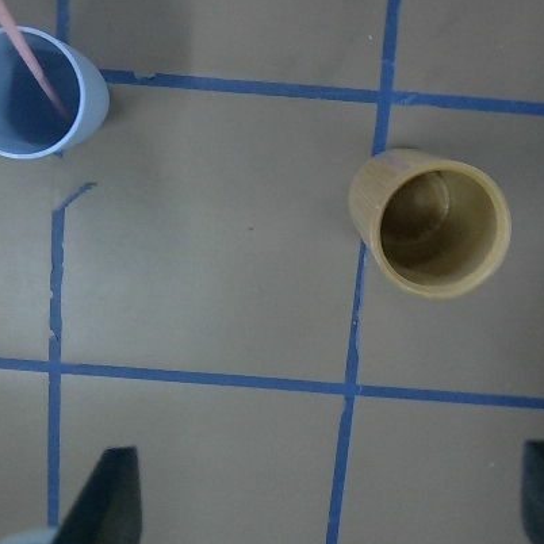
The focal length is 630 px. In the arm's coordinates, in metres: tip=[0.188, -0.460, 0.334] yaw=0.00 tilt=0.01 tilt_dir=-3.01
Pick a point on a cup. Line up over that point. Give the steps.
Cup: at (429, 215)
Spot straight below the gripper: (301, 255)
Offset right in the image ≈ 0.098 m
Offset up in the image ≈ 0.031 m
Image right, in the arm's axes = (cos(yaw), sin(yaw)) = (cos(0.00), sin(0.00)) = (1.000, 0.000)
Image up, in the arm's axes = (-sin(yaw), cos(yaw)) = (0.000, 1.000)
Move = offset right × image right + offset up × image up = 0.098 × (1.000, 0.000) + 0.031 × (0.000, 1.000) = (0.098, 0.031) m
Target = tip + move = (0.188, -0.460) + (0.098, 0.031) = (0.286, -0.429) m
Distance to move = √(0.098² + 0.031²) = 0.103 m
Lined up before moving (within 0.02 m)? 0.103 ≥ 0.02, so no
